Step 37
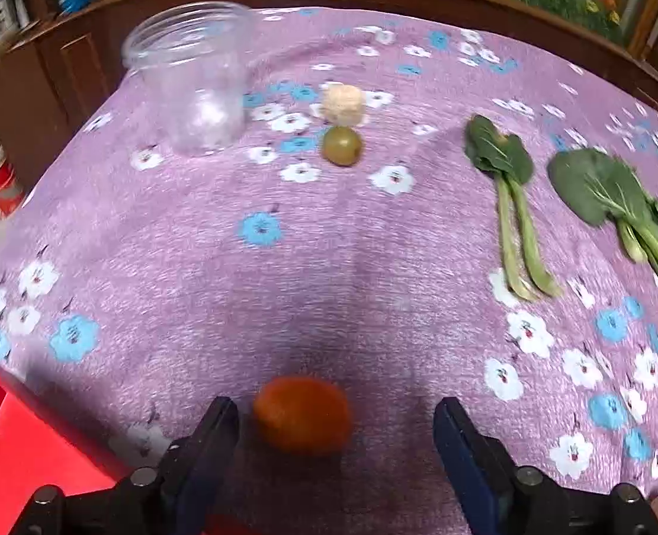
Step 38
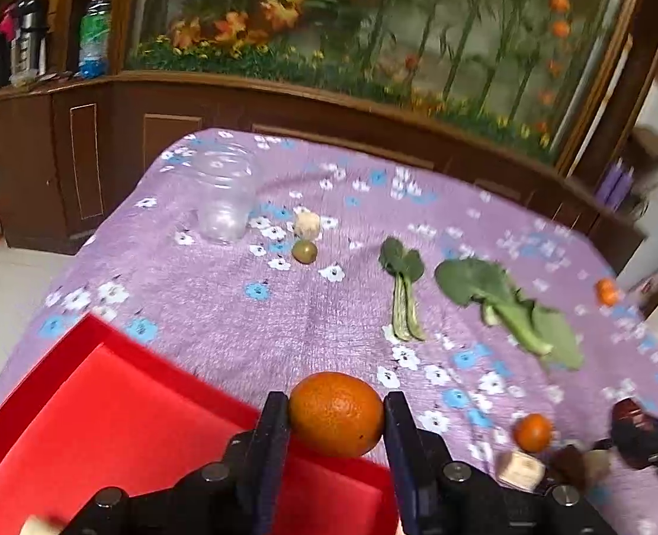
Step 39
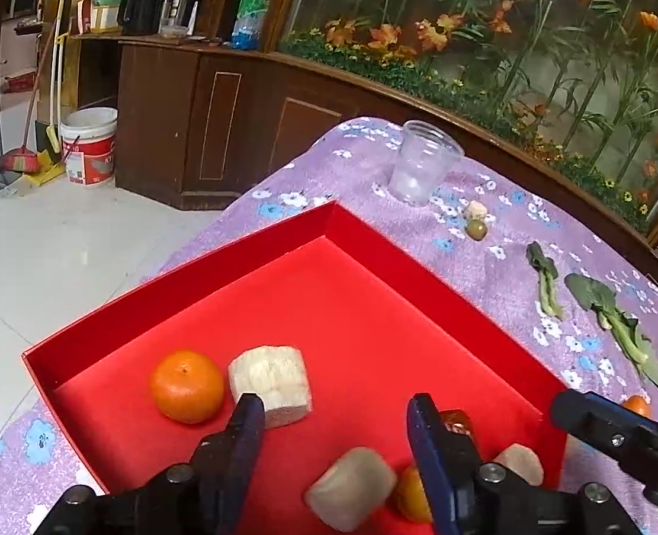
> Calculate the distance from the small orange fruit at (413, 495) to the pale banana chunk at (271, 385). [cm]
8
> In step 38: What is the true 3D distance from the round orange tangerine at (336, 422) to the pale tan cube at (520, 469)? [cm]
20
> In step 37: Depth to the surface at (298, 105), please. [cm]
25
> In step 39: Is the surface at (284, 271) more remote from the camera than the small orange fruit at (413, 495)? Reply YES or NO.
YES
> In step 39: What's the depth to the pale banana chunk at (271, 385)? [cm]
15
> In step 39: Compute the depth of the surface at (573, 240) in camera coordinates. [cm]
59
